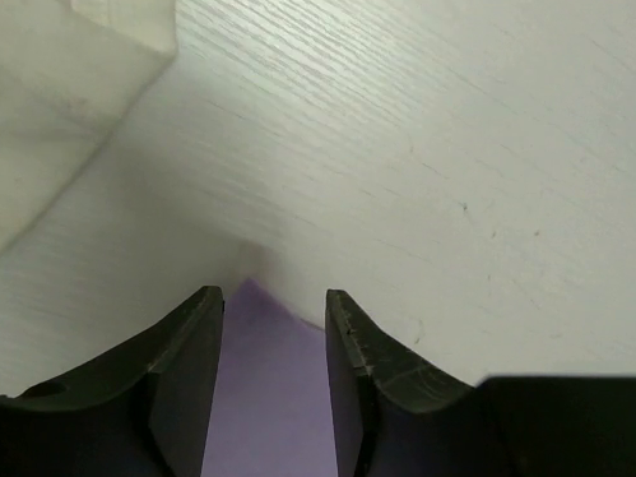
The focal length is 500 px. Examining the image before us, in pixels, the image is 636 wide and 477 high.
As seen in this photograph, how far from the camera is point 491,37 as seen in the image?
18.1 centimetres

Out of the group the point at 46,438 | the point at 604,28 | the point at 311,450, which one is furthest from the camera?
the point at 311,450

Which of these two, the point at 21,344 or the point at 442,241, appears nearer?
the point at 21,344

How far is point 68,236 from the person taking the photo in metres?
0.168

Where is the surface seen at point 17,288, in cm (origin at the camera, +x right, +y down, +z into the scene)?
(-10.5, 1.8, 16.9)

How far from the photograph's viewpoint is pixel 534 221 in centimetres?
21.1

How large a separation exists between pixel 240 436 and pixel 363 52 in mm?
160

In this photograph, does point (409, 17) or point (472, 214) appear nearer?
point (409, 17)

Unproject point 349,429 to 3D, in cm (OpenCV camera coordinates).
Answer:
(0.6, 3.3, 8.7)

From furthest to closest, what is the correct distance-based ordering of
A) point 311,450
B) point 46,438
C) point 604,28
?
point 311,450 > point 604,28 > point 46,438

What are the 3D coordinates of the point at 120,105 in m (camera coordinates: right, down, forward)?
(-0.060, -0.041, 0.149)

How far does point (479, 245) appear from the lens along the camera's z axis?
208 mm

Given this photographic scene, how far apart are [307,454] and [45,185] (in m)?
0.155

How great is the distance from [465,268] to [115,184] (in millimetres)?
141

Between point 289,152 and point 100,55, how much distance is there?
0.068 metres

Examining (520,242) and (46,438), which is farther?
(520,242)

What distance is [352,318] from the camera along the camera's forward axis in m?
0.115

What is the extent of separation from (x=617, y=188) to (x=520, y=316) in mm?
67

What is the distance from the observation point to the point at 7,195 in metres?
0.154

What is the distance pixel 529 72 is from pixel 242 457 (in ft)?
0.633

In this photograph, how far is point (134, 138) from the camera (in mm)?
163

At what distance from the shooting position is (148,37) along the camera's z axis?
5.80 inches

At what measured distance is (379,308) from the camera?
0.207 m
